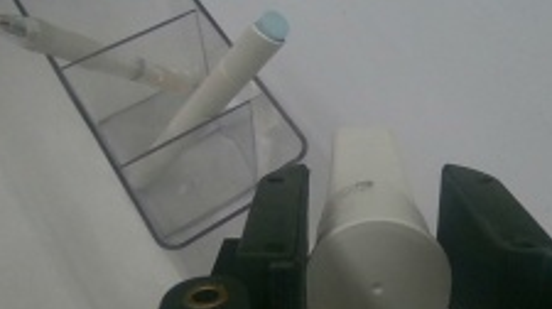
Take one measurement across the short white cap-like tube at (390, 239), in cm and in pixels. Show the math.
True size ≈ 1.9 cm
Edges: (317, 239), (433, 239)
Size in the image = 433 - 317 = 116 px
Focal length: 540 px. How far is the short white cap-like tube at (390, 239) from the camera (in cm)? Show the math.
Distance = focal length × true size / size in the image = 540 × 1.9 / 116 = 8.8 cm
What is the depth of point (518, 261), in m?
0.07
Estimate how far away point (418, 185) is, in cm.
29.7
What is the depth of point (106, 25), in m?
0.25
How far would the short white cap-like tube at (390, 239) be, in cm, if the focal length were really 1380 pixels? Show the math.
Distance = focal length × true size / size in the image = 1380 × 1.9 / 116 = 22.6 cm
